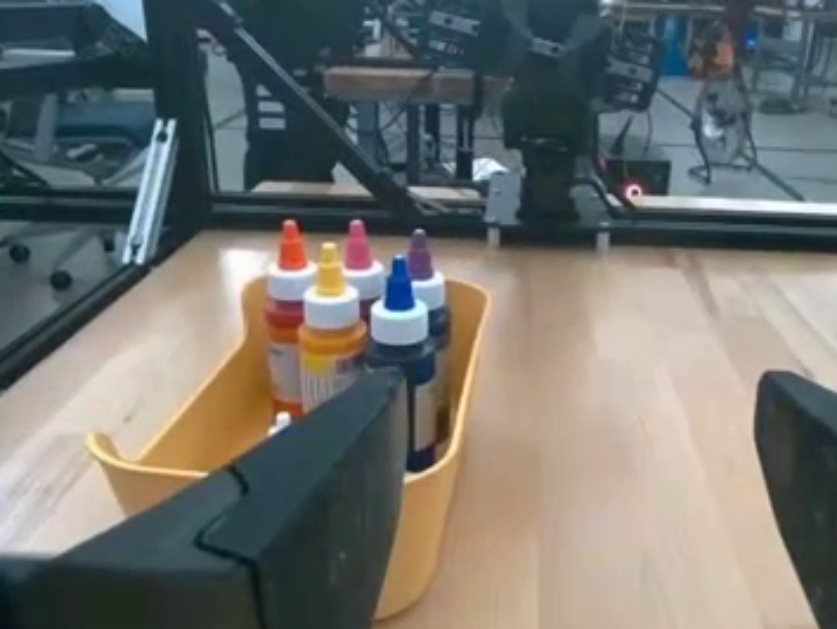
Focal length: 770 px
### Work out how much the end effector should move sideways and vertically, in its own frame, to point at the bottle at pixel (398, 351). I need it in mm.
It's 60 mm to the left and 98 mm down.

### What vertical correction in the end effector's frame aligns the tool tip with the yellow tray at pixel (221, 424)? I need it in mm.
It's 147 mm down in the gripper's frame.

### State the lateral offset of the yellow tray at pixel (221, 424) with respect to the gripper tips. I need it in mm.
About 156 mm to the left, I think.

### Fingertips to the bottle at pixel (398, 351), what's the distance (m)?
The bottle at pixel (398, 351) is 0.262 m away.

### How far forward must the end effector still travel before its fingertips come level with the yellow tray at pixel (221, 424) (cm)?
About 25.1 cm, forward only.

